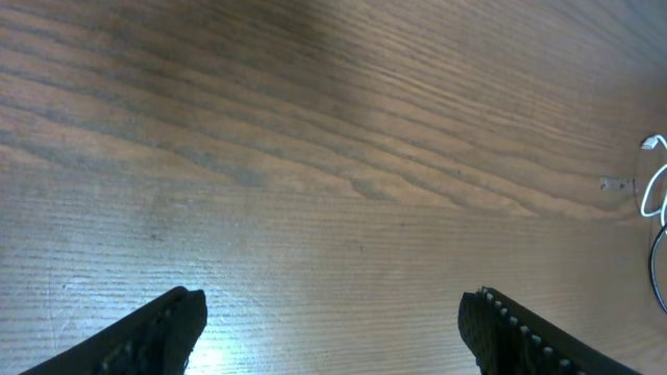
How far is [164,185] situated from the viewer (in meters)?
0.185

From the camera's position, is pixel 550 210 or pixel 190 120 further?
pixel 550 210

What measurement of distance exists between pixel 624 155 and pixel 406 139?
0.311 m

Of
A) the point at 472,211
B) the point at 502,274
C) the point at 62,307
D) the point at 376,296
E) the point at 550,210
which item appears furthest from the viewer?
the point at 550,210

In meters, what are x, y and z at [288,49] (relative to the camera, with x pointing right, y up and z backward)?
(-0.030, 0.086, -0.210)

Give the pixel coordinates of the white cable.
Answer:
(653, 188)

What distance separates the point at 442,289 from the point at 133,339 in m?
0.250

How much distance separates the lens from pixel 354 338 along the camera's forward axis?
245 mm

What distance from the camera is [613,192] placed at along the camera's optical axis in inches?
14.98

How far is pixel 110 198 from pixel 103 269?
3.7 centimetres

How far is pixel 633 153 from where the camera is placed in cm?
39.4

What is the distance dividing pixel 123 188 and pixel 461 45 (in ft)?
0.847

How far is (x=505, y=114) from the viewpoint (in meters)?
0.297

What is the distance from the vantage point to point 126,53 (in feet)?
0.569

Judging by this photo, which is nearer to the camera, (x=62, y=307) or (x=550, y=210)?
(x=62, y=307)

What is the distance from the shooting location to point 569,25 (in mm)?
328

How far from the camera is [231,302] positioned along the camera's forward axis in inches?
8.08

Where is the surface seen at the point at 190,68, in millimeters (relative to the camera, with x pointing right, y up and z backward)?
(-81, 66, -187)
